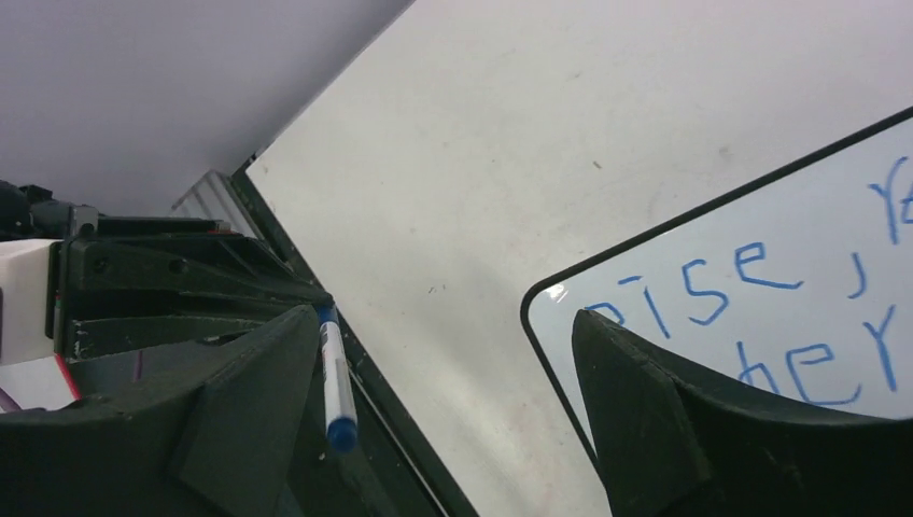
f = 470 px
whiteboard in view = Yes.
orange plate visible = No.
